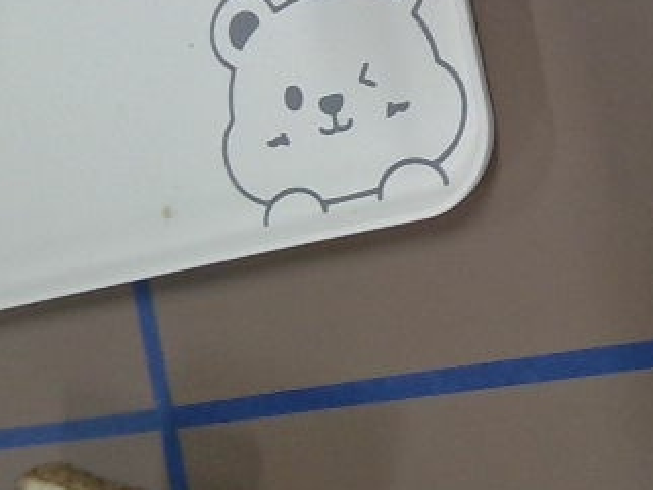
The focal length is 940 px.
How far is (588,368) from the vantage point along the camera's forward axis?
341mm

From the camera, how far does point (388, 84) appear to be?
0.371 m

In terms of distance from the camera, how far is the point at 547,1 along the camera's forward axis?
1.099ft

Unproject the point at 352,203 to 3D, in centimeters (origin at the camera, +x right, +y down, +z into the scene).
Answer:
(1.0, -1.7, 38.4)

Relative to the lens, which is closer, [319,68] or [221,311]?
[319,68]

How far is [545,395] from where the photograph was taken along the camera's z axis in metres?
0.351

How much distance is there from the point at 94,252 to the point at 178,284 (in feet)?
0.160

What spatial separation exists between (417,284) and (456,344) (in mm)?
28

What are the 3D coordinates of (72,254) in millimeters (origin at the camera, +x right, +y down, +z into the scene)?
(-119, 4, 469)

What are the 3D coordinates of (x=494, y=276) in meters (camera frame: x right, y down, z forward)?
(0.064, 0.012, 0.358)

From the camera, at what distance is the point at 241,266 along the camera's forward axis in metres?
0.420

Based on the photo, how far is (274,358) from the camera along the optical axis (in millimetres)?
416

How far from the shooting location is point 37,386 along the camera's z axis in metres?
0.492

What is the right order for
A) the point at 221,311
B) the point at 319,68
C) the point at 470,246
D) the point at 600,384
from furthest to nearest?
the point at 221,311
the point at 319,68
the point at 470,246
the point at 600,384

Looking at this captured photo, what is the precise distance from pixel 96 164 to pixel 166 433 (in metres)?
0.128

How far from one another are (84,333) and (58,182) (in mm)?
73

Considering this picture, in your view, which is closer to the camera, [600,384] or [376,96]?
[600,384]

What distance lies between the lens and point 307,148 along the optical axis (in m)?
0.394

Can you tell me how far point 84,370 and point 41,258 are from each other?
58mm

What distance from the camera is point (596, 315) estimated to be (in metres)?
0.338

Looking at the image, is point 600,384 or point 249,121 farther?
point 249,121

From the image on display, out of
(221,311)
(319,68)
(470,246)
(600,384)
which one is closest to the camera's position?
(600,384)
